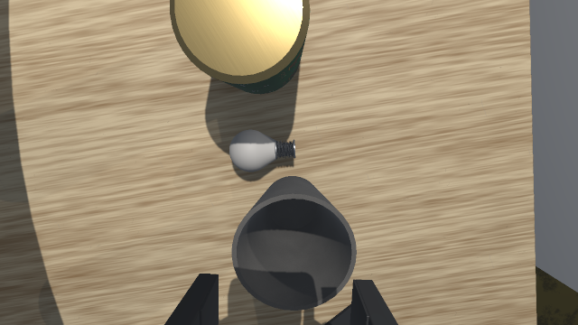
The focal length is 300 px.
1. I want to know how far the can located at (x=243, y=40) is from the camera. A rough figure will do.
157 millimeters.
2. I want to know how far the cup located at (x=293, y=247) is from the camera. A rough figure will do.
256 millimeters.
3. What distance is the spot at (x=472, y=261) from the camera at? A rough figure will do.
297 millimeters.
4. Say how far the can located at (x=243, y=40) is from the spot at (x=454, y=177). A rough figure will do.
233 millimeters.
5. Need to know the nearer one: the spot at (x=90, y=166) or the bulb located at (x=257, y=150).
The bulb located at (x=257, y=150).
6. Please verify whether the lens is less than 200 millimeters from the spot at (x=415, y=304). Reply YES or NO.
NO.
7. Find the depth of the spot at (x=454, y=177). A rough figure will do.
283 millimeters.
